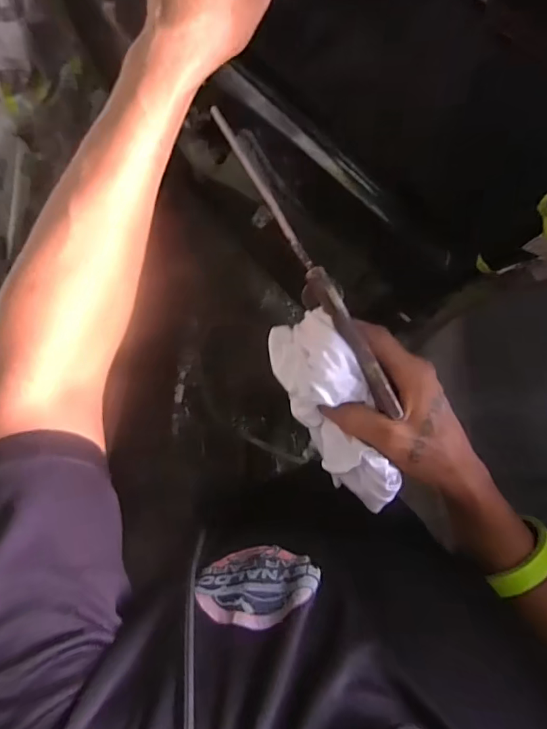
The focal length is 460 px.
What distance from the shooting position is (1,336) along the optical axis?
11.30 inches

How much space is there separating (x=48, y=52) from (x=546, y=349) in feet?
3.803

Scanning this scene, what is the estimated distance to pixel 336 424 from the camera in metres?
0.373

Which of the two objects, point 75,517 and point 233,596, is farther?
point 233,596

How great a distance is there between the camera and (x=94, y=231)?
29.9 centimetres

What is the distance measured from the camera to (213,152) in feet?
2.969

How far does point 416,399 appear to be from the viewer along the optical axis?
13.65 inches

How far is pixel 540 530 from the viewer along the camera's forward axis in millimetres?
404

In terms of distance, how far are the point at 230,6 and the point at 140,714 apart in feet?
1.332

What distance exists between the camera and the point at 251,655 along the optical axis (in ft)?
0.771

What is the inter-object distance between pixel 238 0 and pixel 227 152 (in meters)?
0.613

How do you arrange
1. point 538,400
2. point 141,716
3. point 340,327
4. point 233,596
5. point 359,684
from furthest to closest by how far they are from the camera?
point 538,400 > point 340,327 > point 233,596 > point 359,684 > point 141,716

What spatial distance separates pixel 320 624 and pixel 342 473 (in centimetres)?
12.8

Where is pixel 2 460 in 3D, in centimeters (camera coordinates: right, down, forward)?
(-14.9, 5.3, 25.6)

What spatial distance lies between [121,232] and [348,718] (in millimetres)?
302

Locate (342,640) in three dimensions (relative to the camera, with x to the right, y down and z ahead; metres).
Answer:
(0.037, 0.148, 0.248)

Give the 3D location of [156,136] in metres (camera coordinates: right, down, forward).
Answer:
(-0.077, -0.150, 0.306)

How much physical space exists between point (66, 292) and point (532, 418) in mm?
812

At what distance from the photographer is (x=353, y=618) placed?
0.266m

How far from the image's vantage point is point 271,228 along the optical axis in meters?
0.968

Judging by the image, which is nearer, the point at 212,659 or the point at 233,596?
the point at 212,659

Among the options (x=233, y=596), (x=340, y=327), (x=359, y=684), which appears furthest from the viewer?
(x=340, y=327)

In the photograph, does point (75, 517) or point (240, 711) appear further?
point (75, 517)
